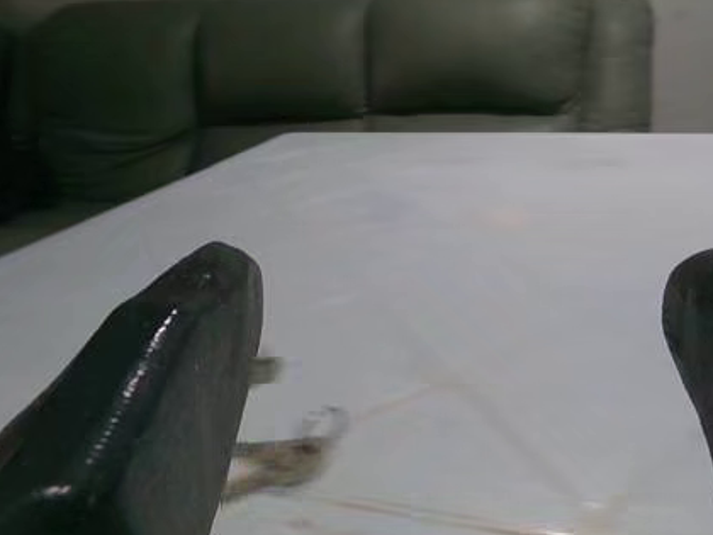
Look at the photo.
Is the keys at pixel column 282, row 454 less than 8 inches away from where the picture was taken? no
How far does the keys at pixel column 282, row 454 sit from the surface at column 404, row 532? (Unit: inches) 2.6 inches
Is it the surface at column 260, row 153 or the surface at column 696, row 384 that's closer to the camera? the surface at column 696, row 384
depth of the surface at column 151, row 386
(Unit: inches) 2.6 inches
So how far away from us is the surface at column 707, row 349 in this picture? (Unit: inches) 3.5 inches
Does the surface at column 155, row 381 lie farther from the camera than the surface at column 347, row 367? no
